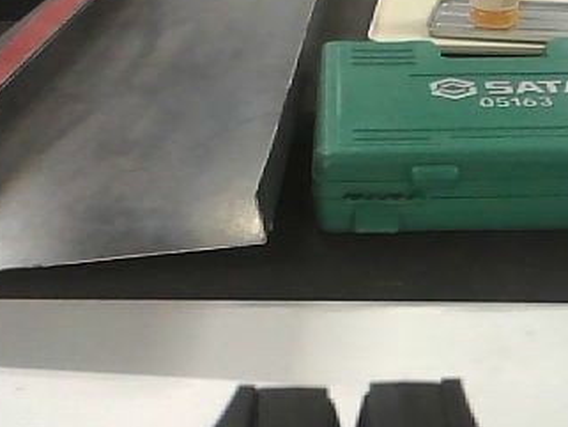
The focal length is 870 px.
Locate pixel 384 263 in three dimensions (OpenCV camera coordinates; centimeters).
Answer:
(8.2, 4.0, 69.9)

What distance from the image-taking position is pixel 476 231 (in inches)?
27.76

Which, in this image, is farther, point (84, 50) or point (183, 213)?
point (84, 50)

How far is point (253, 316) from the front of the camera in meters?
0.69

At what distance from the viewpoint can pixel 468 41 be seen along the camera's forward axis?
1.07 metres

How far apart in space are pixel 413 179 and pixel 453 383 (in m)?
0.57

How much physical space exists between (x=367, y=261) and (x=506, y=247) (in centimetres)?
11.4

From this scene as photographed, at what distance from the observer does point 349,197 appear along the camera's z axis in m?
0.69

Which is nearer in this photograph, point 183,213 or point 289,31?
point 183,213

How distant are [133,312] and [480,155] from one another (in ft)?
0.98

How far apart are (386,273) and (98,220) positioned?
0.23 meters

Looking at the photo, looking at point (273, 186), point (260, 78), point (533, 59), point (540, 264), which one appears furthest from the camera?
point (260, 78)

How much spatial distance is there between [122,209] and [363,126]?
0.20 m

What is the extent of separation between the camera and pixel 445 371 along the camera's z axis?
0.62 m

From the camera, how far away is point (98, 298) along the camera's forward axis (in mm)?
716

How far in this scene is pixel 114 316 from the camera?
0.70 m

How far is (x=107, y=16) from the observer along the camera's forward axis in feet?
3.88

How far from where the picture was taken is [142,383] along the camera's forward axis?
62.7 centimetres

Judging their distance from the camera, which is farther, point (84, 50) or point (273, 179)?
point (84, 50)

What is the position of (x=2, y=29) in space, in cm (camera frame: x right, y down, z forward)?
(-47.5, -31.3, 153.0)

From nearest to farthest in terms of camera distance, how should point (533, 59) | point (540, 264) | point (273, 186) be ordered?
point (273, 186) → point (540, 264) → point (533, 59)

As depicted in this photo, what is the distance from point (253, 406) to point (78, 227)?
0.59 m

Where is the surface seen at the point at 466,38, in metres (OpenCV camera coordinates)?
(0.229, -0.221, 1.085)
